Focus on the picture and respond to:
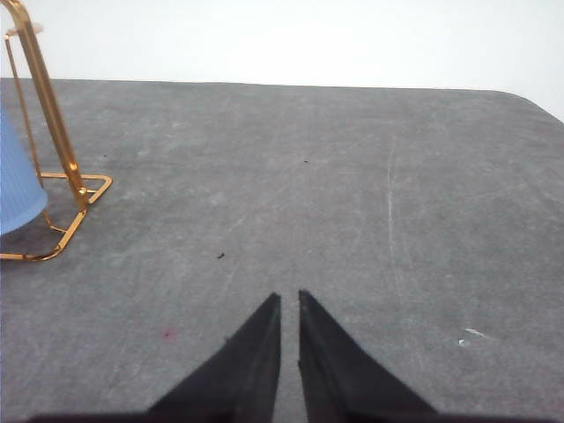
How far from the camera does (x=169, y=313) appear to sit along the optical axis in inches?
10.37

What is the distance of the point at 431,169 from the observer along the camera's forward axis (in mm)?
444

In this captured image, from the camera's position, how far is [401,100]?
638 millimetres

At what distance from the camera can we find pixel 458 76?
66.1cm

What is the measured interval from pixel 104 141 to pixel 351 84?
403mm

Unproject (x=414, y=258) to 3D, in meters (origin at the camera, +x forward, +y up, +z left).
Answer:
(0.317, -0.038, -0.099)

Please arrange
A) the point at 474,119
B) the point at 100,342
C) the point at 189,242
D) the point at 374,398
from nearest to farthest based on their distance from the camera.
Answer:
1. the point at 374,398
2. the point at 100,342
3. the point at 189,242
4. the point at 474,119

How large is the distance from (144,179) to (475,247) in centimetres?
31.6

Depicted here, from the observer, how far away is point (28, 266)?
29.6 cm

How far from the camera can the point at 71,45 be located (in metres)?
0.655

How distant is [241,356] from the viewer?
0.280 ft

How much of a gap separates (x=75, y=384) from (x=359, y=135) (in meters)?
0.413

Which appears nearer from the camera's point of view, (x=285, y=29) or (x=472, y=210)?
(x=472, y=210)

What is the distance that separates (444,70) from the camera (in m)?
0.657

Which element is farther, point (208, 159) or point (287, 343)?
point (208, 159)

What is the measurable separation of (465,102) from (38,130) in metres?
0.615

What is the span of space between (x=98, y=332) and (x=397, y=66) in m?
0.592

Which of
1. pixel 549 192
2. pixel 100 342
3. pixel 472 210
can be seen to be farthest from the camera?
pixel 549 192

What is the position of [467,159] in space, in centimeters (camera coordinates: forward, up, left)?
(46.8, 6.0, -20.8)

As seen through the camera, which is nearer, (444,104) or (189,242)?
(189,242)

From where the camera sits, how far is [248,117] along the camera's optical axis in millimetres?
561

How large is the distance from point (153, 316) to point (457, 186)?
319 mm

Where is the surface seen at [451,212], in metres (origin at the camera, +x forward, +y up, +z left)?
(0.373, -0.002, -0.151)
